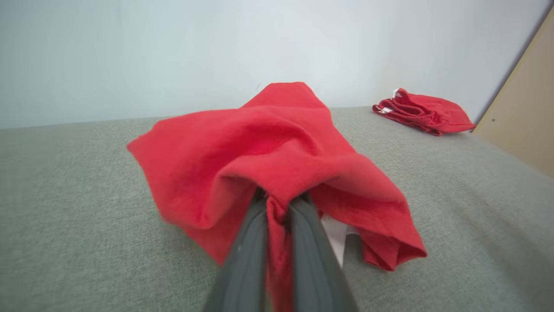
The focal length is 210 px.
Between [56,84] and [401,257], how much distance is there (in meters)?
0.543

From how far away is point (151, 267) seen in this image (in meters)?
0.128

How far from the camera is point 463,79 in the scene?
784 mm

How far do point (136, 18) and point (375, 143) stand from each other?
1.437 feet

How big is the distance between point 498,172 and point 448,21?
1.850ft

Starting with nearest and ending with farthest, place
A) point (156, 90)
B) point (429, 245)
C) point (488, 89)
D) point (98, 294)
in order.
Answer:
point (98, 294) < point (429, 245) < point (156, 90) < point (488, 89)

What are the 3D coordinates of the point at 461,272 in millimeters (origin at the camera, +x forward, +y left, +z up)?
(156, -147, -95)

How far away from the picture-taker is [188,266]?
132 mm

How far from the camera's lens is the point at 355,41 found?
528 millimetres

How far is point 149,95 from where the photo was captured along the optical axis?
41.5 cm

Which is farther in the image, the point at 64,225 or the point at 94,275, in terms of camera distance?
the point at 64,225

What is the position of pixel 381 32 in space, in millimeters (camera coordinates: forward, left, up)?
(544, -283, 317)

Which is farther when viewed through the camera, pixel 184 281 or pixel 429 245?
pixel 429 245

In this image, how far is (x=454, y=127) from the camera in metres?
0.372

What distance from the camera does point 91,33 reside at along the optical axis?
0.330m

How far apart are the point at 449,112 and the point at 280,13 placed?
38.5 cm

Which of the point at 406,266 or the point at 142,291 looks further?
the point at 406,266

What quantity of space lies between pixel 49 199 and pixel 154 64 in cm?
31.3

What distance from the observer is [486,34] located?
0.706m

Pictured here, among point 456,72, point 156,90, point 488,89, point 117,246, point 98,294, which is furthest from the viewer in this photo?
point 488,89

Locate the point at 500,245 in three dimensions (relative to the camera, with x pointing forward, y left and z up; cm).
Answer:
(18.3, -21.2, -8.8)

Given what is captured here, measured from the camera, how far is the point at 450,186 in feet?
0.798
